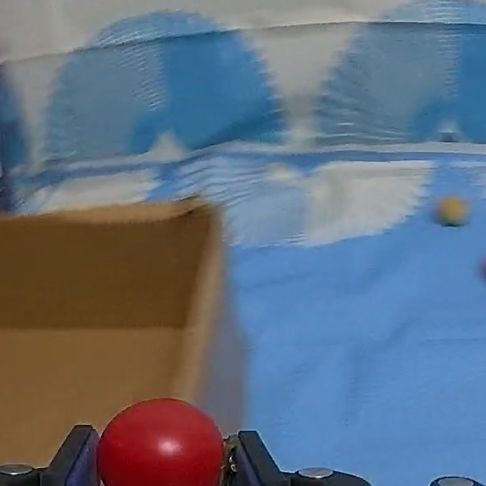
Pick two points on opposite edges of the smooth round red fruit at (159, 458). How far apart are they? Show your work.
Physical size ≈ 2.6 cm
Edges: (99, 446), (223, 471)
Apparent size = √((223 - 99)² + (471 - 446)²) = 126 px
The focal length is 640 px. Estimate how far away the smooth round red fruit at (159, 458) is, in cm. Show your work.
Depth = focal length × physical size / apparent size = 640 × 2.6 / 126 = 13.2 cm
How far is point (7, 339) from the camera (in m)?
0.486
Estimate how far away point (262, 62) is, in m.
0.597
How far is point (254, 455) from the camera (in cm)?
12.1
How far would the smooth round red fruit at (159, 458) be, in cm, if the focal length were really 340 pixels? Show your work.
Depth = focal length × physical size / apparent size = 340 × 2.6 / 126 = 7.0 cm
